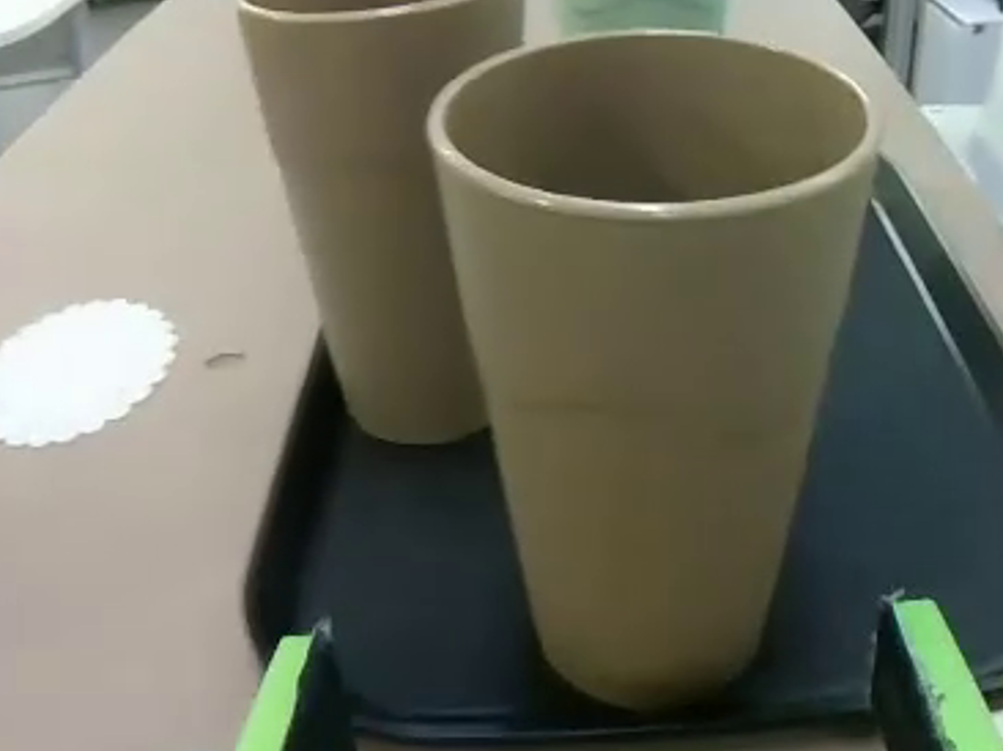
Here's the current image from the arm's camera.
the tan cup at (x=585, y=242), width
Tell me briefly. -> roughly 6.9 cm
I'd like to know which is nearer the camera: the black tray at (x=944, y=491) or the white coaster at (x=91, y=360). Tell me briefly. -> Going with the black tray.
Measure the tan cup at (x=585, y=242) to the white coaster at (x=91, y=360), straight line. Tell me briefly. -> Just about 31.6 cm.
